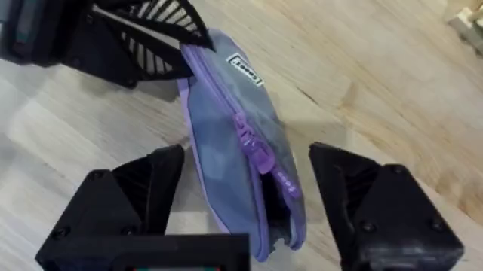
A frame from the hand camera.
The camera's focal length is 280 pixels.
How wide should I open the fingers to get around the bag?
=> 3.4 inches
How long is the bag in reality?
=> 6.8 inches
